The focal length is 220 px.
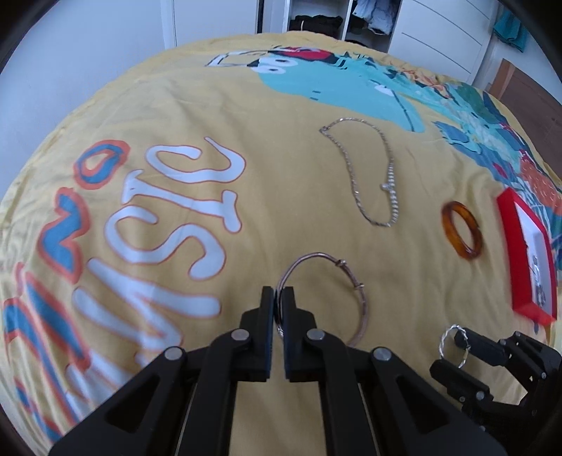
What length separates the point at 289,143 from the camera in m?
0.215

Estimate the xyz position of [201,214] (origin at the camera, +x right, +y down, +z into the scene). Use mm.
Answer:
(-61, -17, 162)

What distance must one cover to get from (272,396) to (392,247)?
0.147 m

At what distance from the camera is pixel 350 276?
15.0 cm

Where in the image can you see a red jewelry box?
(527,259)

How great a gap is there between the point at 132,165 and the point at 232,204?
0.124m

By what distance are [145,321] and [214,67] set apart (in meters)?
0.478

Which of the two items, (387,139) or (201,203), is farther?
(387,139)

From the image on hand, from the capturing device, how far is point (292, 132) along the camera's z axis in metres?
0.224

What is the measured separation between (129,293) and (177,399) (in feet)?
0.342

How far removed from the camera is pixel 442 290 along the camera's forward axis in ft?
0.486

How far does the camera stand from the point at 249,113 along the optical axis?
239mm

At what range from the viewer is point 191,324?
0.118 metres

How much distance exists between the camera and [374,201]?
0.187m

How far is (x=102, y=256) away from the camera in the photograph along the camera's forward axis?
129 millimetres

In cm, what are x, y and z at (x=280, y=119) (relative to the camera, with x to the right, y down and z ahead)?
(0.3, -14.4, 23.7)

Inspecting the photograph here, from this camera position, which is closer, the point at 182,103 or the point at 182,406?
the point at 182,406

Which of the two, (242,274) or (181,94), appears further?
(181,94)

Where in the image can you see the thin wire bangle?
[355,284]
